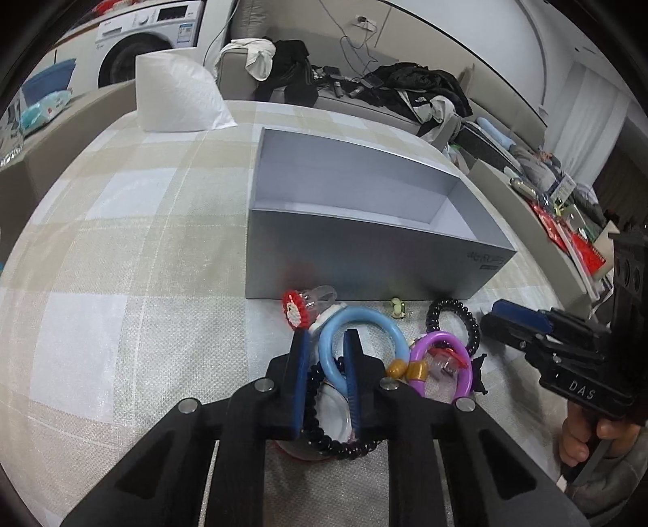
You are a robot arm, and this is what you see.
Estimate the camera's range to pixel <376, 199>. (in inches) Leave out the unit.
8

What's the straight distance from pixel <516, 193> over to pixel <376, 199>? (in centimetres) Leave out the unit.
37

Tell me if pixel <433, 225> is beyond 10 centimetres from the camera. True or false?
true

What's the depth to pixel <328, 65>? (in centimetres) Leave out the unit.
108

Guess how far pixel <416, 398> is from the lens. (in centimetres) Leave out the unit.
7

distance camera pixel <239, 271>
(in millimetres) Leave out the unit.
148

